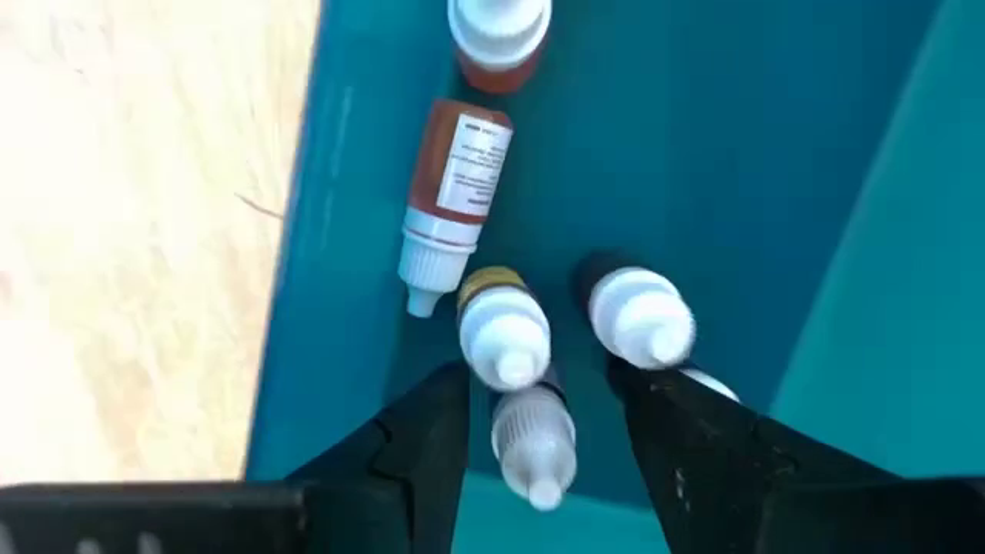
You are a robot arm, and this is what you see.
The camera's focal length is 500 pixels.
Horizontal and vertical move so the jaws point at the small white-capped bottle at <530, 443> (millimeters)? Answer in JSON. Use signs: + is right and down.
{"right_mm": -4, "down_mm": 1}
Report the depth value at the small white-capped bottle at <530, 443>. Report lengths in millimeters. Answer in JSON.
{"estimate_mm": 87}
